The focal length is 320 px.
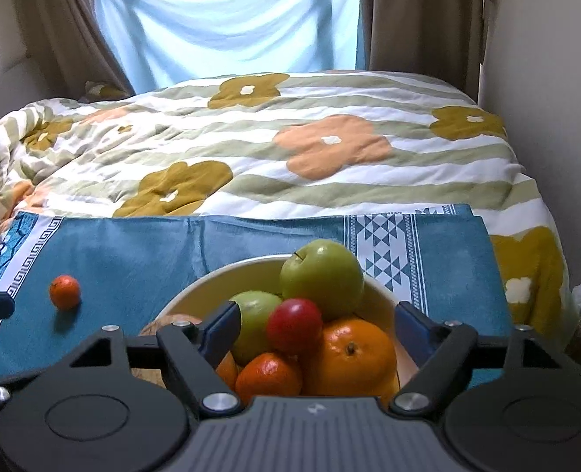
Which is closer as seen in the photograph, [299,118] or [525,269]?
[525,269]

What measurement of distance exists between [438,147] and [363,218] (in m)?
0.52

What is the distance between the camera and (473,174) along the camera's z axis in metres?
0.60

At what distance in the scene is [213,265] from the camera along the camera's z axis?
0.979 ft

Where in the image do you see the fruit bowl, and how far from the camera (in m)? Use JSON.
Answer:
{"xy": [190, 291], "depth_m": 0.238}

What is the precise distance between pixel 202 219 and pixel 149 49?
148.3cm

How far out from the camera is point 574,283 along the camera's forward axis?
591mm

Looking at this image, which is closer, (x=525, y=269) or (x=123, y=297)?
(x=123, y=297)

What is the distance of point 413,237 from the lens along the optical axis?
287mm

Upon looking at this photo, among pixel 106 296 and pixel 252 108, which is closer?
pixel 106 296

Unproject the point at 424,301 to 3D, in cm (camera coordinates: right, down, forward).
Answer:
(10.7, 5.3, 24.2)

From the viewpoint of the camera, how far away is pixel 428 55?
110.2 cm

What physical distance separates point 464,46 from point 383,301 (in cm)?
130.1

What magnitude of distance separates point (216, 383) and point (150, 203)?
0.72 meters

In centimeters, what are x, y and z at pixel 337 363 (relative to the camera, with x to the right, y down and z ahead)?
(2.5, 7.0, 16.9)

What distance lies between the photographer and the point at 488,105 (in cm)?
102.7

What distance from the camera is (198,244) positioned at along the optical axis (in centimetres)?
31.9

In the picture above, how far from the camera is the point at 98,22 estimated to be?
47.20 inches
